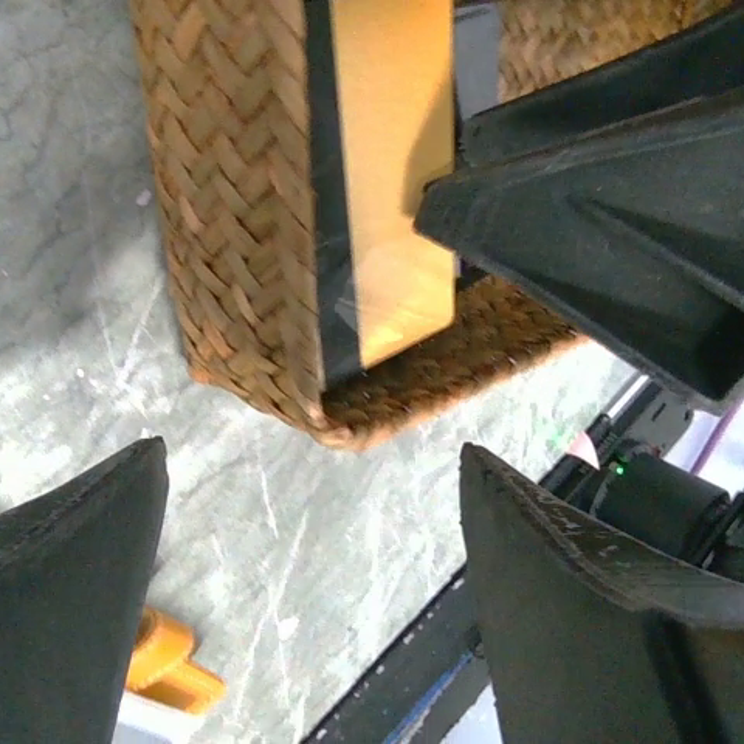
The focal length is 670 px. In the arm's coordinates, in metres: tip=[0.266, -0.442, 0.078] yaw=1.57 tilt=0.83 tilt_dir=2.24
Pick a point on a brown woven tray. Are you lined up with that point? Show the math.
Brown woven tray: at (219, 47)
Spot straight below the gripper: (248, 415)
Offset right in the picture ≈ -0.006 m
Offset up in the picture ≈ 0.082 m
Picture right, in the arm's axes = (cos(yaw), sin(yaw)) = (cos(1.57), sin(1.57)) = (0.001, 1.000)
Picture up, in the arm's axes = (-sin(yaw), cos(yaw)) = (-1.000, 0.001)
Move = offset right * picture right + offset up * picture up = -0.006 * (0.001, 1.000) + 0.082 * (-1.000, 0.001) = (-0.082, -0.006) m
Goal = tip + move = (0.266, -0.442) + (-0.082, -0.006) = (0.184, -0.448) m
Length of the move = sqrt((-0.082)^2 + (-0.006)^2) = 0.082 m
Lined up (within 0.02 m)? 0.082 >= 0.02, so no
